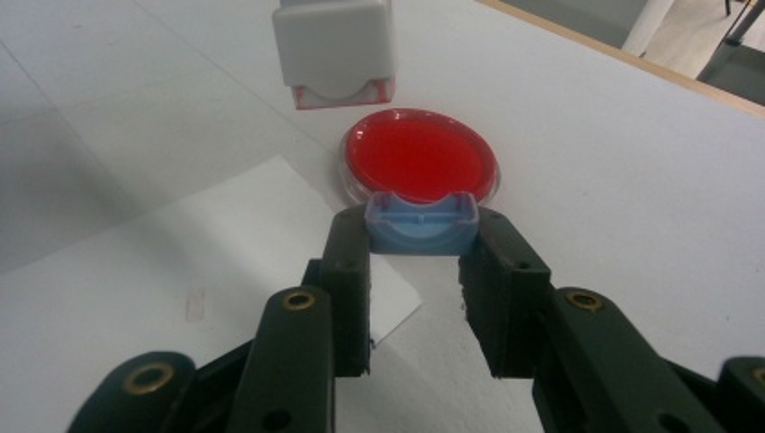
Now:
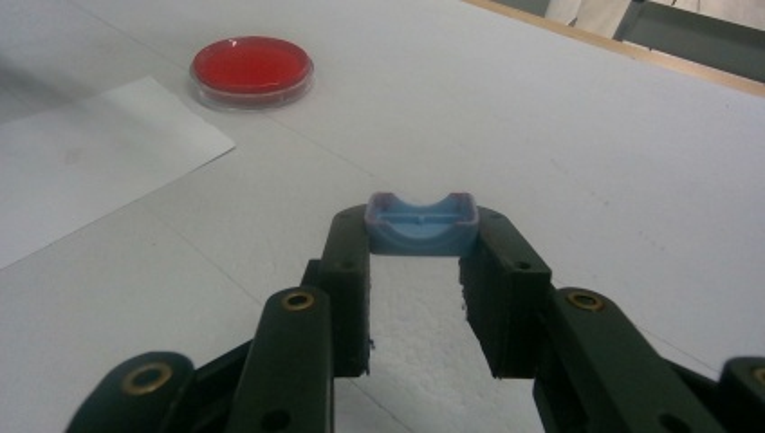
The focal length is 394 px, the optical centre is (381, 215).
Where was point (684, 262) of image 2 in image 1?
out of view
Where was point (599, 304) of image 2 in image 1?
on the gripper
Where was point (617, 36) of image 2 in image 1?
[702, 78]
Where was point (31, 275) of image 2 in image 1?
out of view
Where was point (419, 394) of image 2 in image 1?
out of view
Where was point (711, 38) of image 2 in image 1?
out of view
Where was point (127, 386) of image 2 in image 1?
on the gripper
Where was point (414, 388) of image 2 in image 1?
out of view
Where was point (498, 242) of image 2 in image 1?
on the gripper
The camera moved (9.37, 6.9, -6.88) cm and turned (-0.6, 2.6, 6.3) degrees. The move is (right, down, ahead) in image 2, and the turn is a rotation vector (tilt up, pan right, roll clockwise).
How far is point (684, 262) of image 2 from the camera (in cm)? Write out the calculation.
Match in image 1: out of view, so can't triangulate
Depth by eye ≈ 19.1 cm
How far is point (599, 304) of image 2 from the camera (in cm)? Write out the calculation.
Match in image 1: it moves with the camera, so can't triangulate
Depth by eye ≈ 6.2 cm
